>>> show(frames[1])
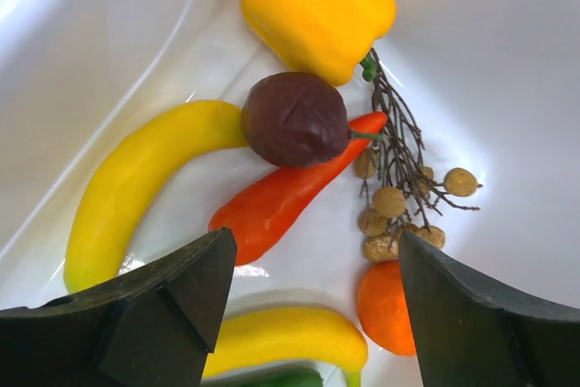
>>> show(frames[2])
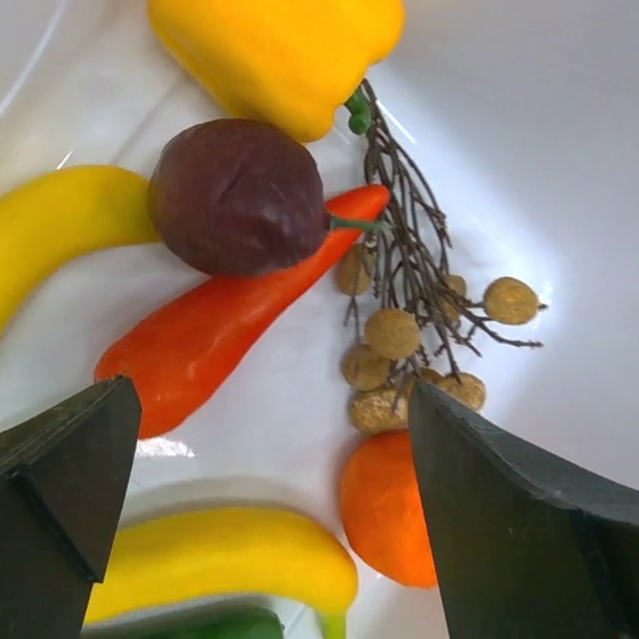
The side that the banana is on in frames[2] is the left.
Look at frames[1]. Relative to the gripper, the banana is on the left.
